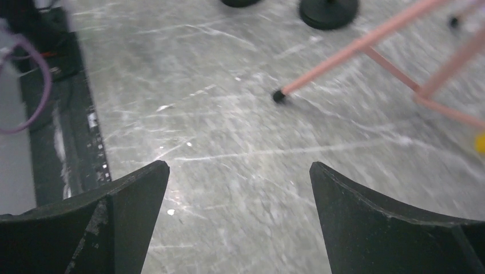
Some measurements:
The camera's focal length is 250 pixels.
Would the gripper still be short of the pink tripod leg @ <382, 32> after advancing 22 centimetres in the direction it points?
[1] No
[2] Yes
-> [1]
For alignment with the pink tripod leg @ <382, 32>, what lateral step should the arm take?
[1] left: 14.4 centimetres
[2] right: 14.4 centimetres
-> [2]
